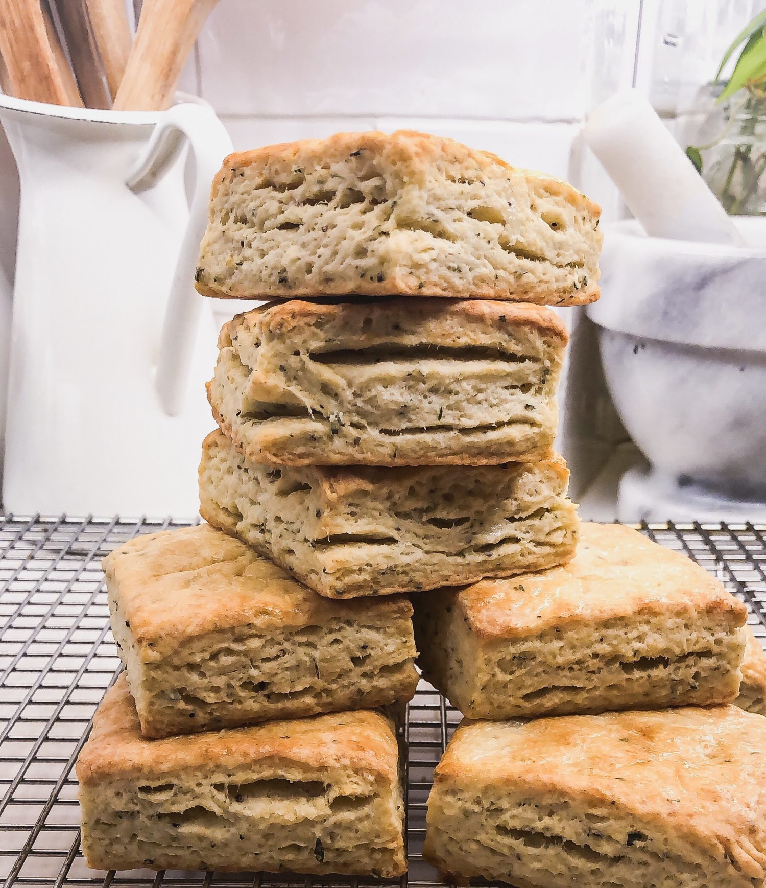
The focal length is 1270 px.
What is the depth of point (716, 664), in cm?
30.8
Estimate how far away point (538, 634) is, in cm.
29.5
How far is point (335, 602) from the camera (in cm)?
29.8
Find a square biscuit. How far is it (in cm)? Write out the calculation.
Pixel: (395, 223)
Opposite edges: (210, 216), (597, 233)
Size in pixels = sqrt((597 - 210)^2 + (233 - 216)^2) = 387 px
True size ≈ 8.8 cm
Distance from the camera = focal length * true size / size in pixels = 1270 * 8.8 / 387 = 28.9 cm
